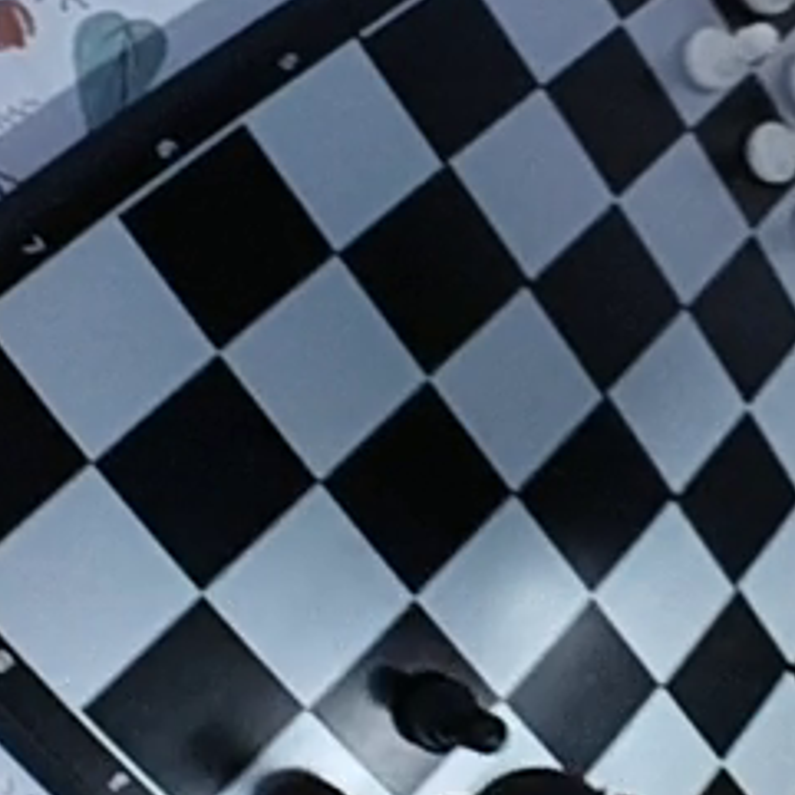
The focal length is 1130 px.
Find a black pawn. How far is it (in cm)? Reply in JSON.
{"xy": [437, 717], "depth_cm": 21.2}
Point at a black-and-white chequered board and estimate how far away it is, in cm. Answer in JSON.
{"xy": [417, 341], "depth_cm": 22.6}
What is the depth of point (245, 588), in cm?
19.9
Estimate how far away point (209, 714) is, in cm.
19.1
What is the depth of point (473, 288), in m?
0.235
